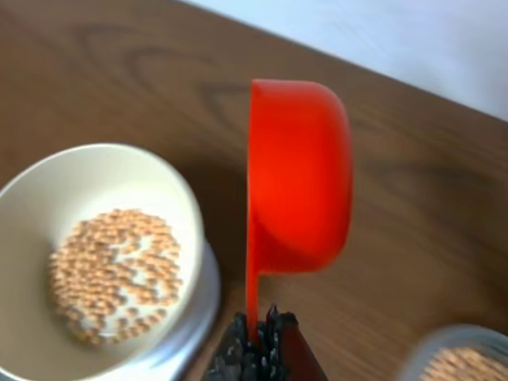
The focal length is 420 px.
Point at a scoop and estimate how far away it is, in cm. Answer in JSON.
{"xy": [299, 161], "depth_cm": 10.4}
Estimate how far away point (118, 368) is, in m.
0.243
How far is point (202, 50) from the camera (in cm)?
48.3
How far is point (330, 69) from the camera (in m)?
0.451
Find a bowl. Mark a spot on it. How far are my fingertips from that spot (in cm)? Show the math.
Where the fingertips would meet: at (247, 359), depth ≈ 9.5 cm
Bowl: at (91, 180), depth ≈ 33.6 cm
Ahead = object depth − fingertip depth = 33.6 − 9.5 = 24.1 cm
Right of the fingertips ≈ -12.5 cm
Down from the fingertips ≈ -5.4 cm
Straight-line distance = √(ahead² + right² + down²) = √(24.1² + (-12.5)² + (-5.4)²) = 27.7 cm
